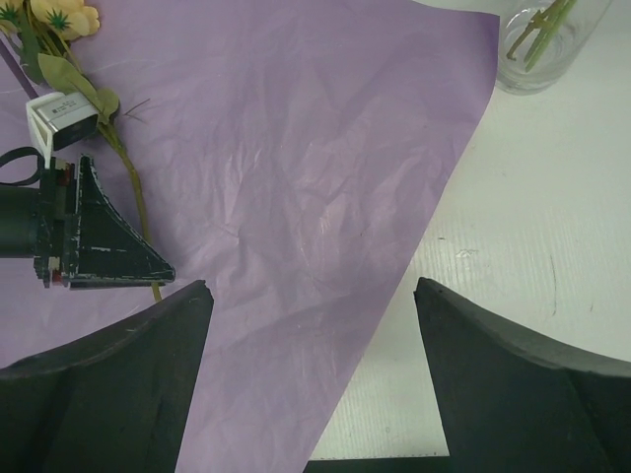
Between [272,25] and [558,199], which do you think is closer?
[558,199]

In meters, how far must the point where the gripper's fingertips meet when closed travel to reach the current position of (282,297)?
0.200

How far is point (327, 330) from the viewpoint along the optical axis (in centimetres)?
33.5

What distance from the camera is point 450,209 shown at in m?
0.326

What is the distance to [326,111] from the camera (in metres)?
0.347

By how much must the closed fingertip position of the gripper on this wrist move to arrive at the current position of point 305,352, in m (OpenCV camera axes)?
(-0.009, 0.079, 0.188)

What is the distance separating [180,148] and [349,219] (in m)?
0.179

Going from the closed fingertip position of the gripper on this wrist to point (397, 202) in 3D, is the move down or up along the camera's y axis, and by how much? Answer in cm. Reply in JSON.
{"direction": "up", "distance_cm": 5.1}

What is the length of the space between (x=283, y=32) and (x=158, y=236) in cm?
22.8

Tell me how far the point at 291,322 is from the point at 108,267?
154 mm

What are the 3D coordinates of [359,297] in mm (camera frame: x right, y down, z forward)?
(37, 48, 331)

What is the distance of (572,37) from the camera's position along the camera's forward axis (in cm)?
31.7

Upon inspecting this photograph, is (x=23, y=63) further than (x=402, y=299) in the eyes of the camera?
Yes

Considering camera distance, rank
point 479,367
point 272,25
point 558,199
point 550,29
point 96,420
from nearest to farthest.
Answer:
point 96,420, point 479,367, point 550,29, point 558,199, point 272,25

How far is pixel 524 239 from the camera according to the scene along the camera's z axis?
0.315 meters

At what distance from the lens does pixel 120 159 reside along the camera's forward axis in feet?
1.253

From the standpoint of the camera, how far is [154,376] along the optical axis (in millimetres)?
96

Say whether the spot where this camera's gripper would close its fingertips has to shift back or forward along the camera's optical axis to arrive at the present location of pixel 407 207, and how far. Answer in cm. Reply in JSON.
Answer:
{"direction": "forward", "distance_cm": 17.8}

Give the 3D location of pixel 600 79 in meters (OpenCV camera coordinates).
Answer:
(0.233, -0.133, 0.313)

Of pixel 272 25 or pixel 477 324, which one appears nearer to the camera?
pixel 477 324

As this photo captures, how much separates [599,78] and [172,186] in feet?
1.266

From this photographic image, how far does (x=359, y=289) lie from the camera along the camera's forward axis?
0.332m

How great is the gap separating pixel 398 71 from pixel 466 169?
0.106 meters

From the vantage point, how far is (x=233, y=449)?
1.126 ft

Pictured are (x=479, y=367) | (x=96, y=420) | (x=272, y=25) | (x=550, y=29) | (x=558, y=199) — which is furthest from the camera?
(x=272, y=25)

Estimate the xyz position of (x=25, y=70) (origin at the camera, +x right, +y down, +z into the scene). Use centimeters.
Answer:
(-30.1, -17.7, 39.4)

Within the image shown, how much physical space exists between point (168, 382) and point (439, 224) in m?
0.270
